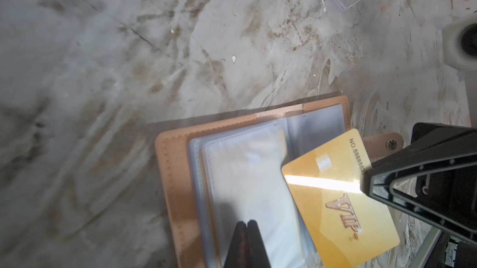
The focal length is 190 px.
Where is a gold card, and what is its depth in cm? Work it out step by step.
Position in the image: (349, 224)
Edges: (317, 147), (369, 260)
Apparent size = sqrt((369 - 317)**2 + (260 - 147)**2) = 124 px
Real size ~ 8.2 cm
Depth = focal length * real size / apparent size = 190 * 8.2 / 124 = 12.6 cm
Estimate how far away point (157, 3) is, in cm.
9.3
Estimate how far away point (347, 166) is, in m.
0.121
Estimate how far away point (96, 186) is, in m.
0.078
